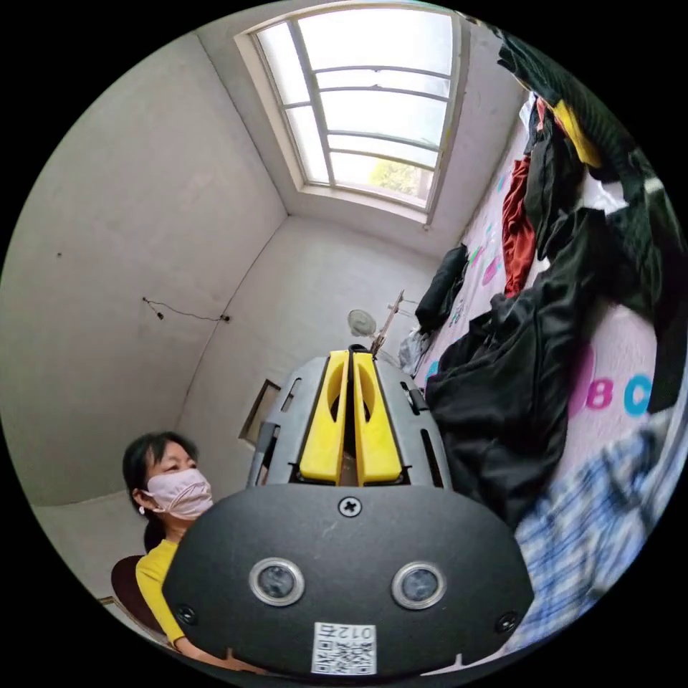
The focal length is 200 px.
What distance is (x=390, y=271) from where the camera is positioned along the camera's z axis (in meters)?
2.757

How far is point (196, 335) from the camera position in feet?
8.501

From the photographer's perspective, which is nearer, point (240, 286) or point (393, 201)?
point (393, 201)

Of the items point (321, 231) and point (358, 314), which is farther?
point (321, 231)

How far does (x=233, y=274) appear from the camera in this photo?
2.778 meters

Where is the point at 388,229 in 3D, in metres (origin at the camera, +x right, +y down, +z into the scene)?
(0.626, -1.776, 2.637)

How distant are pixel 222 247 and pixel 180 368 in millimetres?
1913

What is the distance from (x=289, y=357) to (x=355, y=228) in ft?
7.448

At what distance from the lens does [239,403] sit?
2.647 m

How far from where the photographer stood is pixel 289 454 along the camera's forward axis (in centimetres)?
6.2

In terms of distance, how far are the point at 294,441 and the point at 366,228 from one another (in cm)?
337.2

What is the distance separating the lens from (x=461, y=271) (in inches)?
49.38

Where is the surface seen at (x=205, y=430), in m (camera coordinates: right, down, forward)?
(-2.254, 1.284, 2.625)

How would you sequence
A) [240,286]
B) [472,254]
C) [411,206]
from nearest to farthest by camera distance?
[472,254] → [411,206] → [240,286]

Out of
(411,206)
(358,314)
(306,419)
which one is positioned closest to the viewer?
(306,419)

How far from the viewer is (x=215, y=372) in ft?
9.091

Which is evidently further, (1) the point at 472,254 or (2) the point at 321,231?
(2) the point at 321,231

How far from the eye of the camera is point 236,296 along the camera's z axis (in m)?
2.947

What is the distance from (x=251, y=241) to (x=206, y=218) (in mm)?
929

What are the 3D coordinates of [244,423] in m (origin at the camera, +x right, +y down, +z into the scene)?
(-1.469, 1.052, 2.588)

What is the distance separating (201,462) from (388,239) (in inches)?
184.17

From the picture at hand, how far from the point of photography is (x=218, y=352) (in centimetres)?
281.7

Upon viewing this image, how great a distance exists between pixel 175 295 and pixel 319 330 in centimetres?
201.5
